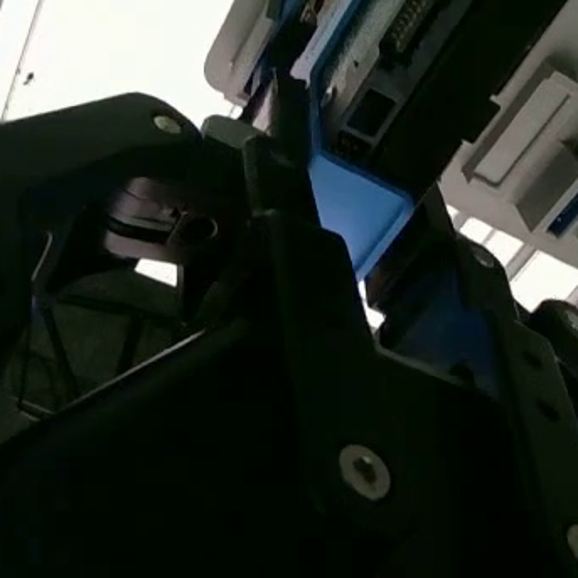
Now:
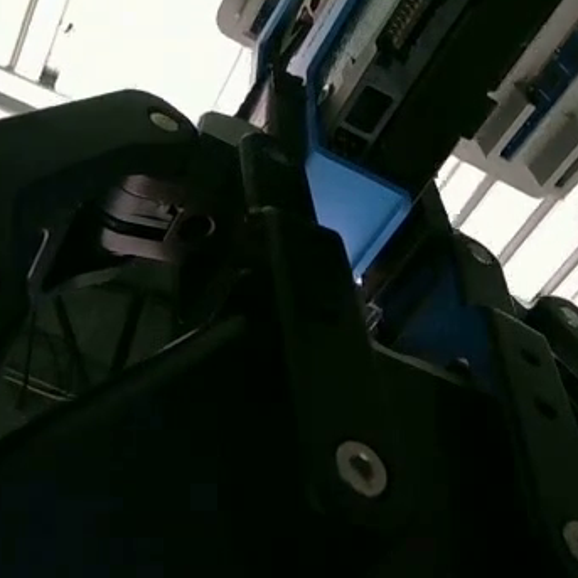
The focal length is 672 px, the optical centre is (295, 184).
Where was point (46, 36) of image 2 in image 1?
[1, 88]
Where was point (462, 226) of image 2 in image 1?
hidden
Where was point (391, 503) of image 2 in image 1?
on the gripper
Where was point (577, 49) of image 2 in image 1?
out of view
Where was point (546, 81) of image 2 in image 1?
out of view
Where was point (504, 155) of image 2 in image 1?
[553, 231]
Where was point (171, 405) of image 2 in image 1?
on the gripper
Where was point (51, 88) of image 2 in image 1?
hidden
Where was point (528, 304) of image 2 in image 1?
hidden
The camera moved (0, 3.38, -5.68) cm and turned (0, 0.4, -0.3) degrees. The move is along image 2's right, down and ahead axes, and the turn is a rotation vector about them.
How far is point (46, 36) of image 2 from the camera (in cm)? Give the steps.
Same point in image 1: (1, 88)
Lens distortion: small
Corrected for the turn = (1, 88) rotated by (0, -0.4, 0.3) degrees = (-4, 86)
Shift in x = -4 - 46 = -50 px
Pixels from centre = -4 - 295 = -299 px
Depth = (focal length * move right - pixels from centre * move ahead) / shift = (672 * 0 - (-299) * (-5.68)) / (-50) = (0 - 1698.32) / (-50) = -1698.32 / (-50) = 34.0 cm
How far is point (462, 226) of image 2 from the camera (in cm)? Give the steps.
Same point in image 1: hidden, so can't triangulate
Depth: about 39.2 cm
